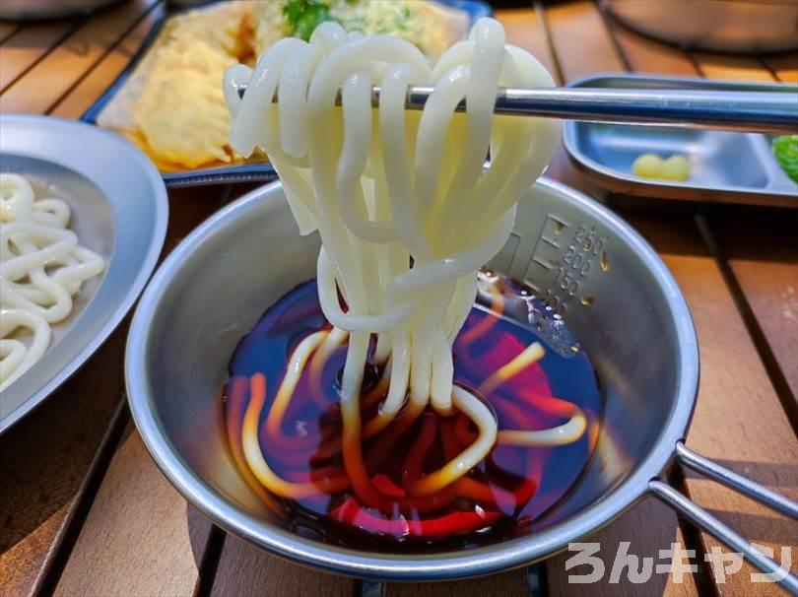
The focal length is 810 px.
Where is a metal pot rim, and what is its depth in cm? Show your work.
Location: (409, 562)
Edge pixels: (141, 431), (681, 435)
Apparent span = √((681 − 141)² + (435 − 431)²) = 540 px
Real span ≈ 11.8 cm
Depth = focal length × real span ÷ apparent span = 810 × 11.8 ÷ 540 = 17.7 cm
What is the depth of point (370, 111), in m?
0.17
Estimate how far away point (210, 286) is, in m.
0.24
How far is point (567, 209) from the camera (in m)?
0.24
